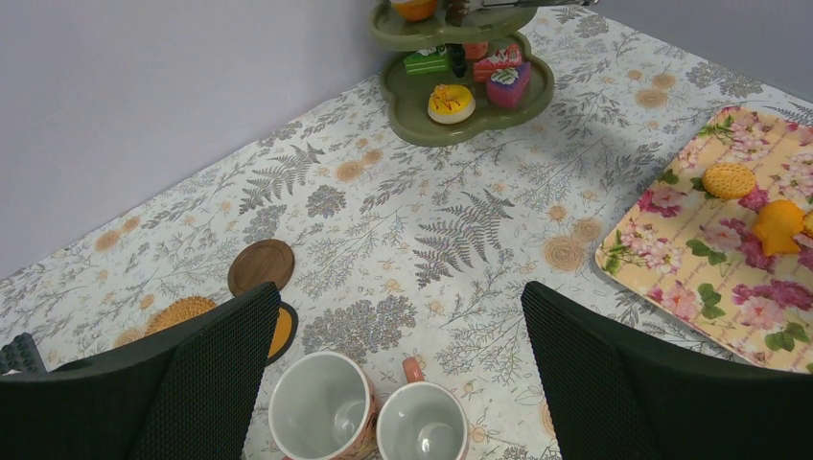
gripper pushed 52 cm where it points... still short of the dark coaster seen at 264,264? No
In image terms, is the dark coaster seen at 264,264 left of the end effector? Yes
